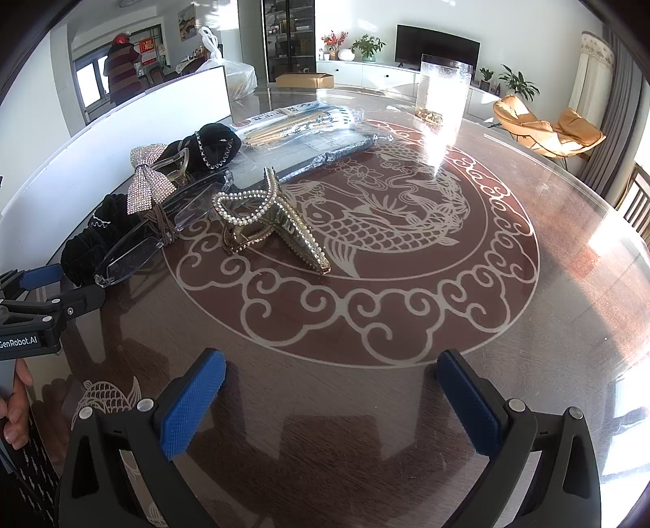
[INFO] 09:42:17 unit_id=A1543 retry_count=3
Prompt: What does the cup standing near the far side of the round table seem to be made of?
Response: It seems to be made of clear glass or clear plastic.

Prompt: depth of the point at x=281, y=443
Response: 0.091 m

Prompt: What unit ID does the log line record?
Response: A1543

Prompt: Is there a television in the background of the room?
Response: Yes, there is a dark television on the white cabinet at the back.

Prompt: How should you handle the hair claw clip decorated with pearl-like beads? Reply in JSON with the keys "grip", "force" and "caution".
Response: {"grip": "close the jaws across the clip's frame", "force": "gentle", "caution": "avoid scraping or knocking off the beads"}

